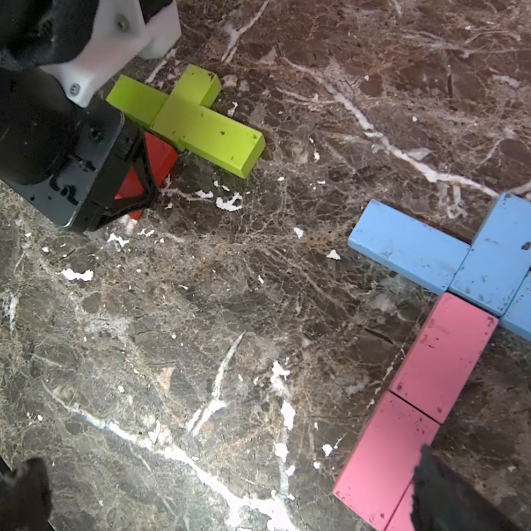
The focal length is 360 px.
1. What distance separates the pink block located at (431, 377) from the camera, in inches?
roughly 7.7 inches
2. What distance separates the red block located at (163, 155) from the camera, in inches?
roughly 11.1 inches
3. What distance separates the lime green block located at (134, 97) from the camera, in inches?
roughly 12.0 inches
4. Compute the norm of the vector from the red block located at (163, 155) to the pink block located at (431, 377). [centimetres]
roughly 22.8 centimetres
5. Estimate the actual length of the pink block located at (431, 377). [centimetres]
roughly 5.9 centimetres
